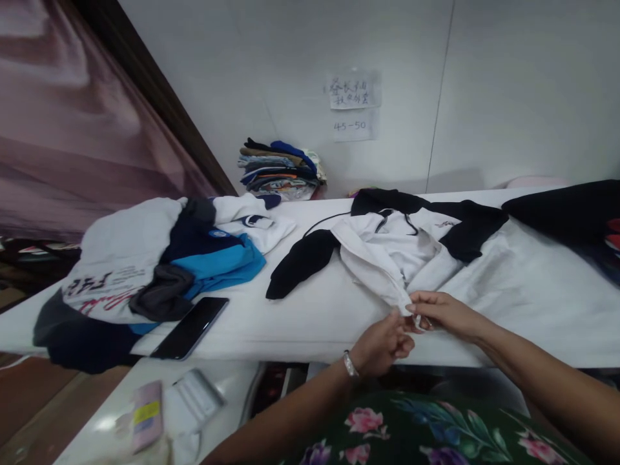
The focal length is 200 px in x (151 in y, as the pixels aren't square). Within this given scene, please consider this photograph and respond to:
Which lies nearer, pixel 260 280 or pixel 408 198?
pixel 260 280

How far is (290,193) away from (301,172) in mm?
179

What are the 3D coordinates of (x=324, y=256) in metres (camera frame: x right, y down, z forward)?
(0.045, 0.092, 0.579)

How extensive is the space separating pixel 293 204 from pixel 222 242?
0.445m

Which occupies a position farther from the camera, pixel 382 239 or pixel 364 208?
pixel 364 208

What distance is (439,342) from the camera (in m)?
0.308

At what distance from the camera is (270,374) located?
60.5 centimetres

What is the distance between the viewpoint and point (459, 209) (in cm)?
62.4

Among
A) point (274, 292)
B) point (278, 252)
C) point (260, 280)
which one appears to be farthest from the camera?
point (278, 252)

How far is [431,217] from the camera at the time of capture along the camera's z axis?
2.101 feet

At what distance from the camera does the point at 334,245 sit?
0.594 m

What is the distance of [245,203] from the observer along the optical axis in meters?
0.806

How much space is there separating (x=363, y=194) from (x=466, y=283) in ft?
2.166

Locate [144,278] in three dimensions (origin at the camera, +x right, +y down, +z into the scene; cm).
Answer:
(-38.9, 14.9, 58.1)

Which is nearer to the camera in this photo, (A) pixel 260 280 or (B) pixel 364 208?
(A) pixel 260 280

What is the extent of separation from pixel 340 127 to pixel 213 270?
4.192ft

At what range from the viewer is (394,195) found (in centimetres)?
84.0

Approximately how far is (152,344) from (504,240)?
2.905 feet

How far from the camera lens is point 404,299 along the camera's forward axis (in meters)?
0.317

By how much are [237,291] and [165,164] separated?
1.628 metres

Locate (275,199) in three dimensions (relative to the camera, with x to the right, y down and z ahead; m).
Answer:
(-0.161, -0.219, 1.053)

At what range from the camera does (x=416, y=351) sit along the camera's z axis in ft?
1.030

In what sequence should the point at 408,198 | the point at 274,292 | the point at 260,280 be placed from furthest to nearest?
the point at 408,198 > the point at 260,280 > the point at 274,292
